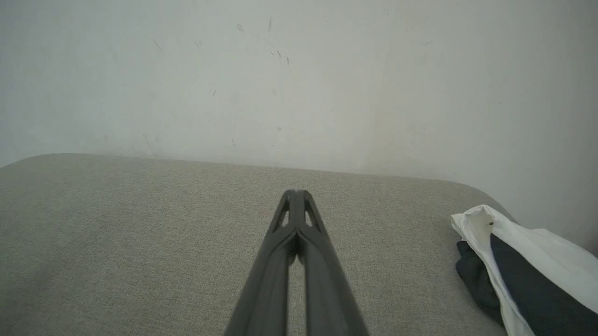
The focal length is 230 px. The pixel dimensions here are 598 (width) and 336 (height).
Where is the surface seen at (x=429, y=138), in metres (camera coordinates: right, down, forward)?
(0.295, -0.064, 0.514)

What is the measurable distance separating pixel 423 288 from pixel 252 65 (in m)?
0.483

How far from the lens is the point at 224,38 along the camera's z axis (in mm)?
469

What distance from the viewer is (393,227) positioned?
315 mm

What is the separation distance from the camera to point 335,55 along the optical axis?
455 mm

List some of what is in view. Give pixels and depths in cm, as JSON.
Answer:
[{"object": "garment", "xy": [518, 265], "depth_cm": 21.3}]

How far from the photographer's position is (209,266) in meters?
0.248

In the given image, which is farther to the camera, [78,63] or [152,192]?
[78,63]

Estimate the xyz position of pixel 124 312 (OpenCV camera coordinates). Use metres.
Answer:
(-0.160, 0.134, 0.206)

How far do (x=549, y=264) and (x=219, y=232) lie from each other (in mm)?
352

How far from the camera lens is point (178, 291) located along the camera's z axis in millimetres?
223

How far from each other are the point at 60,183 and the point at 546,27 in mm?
900

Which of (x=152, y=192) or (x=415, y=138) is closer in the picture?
(x=152, y=192)

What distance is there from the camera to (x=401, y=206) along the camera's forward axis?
357 mm

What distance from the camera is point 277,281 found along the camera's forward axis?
0.063 meters

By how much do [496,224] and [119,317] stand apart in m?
0.386

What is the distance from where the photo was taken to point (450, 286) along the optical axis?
236mm
